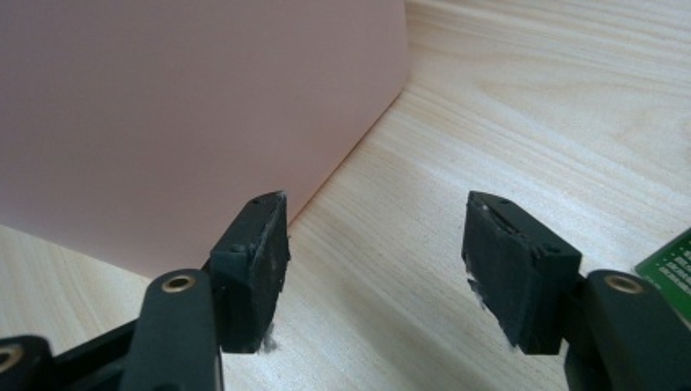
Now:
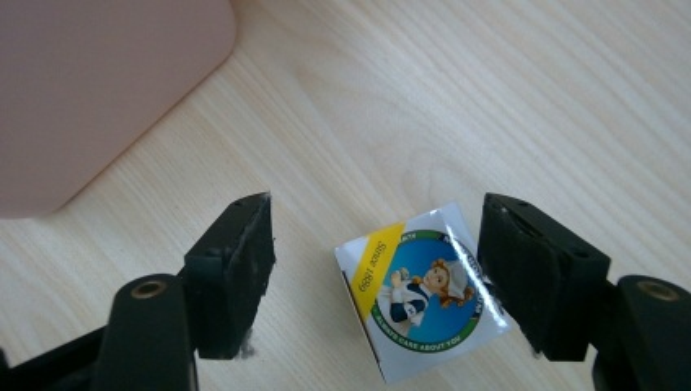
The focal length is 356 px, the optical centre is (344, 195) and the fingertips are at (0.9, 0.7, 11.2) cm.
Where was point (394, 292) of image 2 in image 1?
out of view
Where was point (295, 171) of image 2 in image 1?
[524, 182]
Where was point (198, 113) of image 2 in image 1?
[381, 149]
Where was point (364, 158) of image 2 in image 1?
[613, 149]
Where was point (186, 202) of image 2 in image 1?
[390, 246]
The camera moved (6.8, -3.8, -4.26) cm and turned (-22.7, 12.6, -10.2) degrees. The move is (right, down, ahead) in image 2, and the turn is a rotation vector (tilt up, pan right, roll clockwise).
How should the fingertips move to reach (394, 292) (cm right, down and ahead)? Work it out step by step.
Match in image 1: out of view, so can't triangulate
Depth by eye ≈ 14.7 cm
Right of the camera = (x − centre x) × depth / focal length = (394 − 344) × 14.7 / 356 = 2.1 cm
Down from the camera = (y − centre y) × depth / focal length = (292 − 195) × 14.7 / 356 = 4.0 cm
From the fingertips = (right, down, depth) − fingertips = (2.1, 4.0, 14.7) − (0.9, 0.7, 11.2) = (1.2, 3.3, 3.5) cm
Between the fingers? no
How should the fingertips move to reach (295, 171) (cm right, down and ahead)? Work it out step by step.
Match in image 1: (524, 182)
Lens distortion: small
Without the rotation = (524, 182) rotated by (22.7, -12.6, 10.2) degrees = (456, 65)
Parallax in x = 456 − 295 = 161 px
Pixels from centre = 456 − 344 = 112 px
Depth = (focal length × move right − pixels from centre × move ahead) / parallax = (356 × 6.8 − 112 × (-4.26)) / 161 = (2420.8 − (-477.12)) / 161 = 2897.92 / 161 = 18.0 cm
Right of the camera = (x − centre x) × depth / focal length = (295 − 344) × 18.0 / 356 = -2.5 cm
Down from the camera = (y − centre y) × depth / focal length = (171 − 195) × 18.0 / 356 = -1.2 cm
From the fingertips = (right, down, depth) − fingertips = (-2.5, -1.2, 18.0) − (0.9, 0.7, 11.2) = (-3.4, -1.9, 6.8) cm
Between the fingers? no
